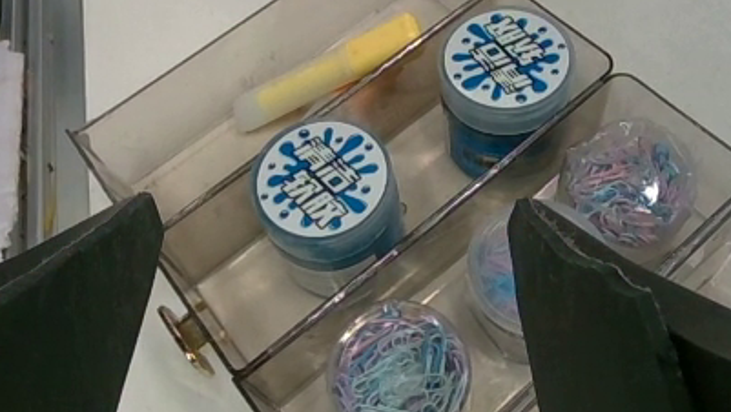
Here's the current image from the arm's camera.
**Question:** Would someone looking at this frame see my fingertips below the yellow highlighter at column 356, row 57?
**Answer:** Yes.

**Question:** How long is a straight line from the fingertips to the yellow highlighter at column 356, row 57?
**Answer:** About 0.253 meters.

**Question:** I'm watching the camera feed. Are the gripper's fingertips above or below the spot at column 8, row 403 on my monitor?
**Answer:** Above.

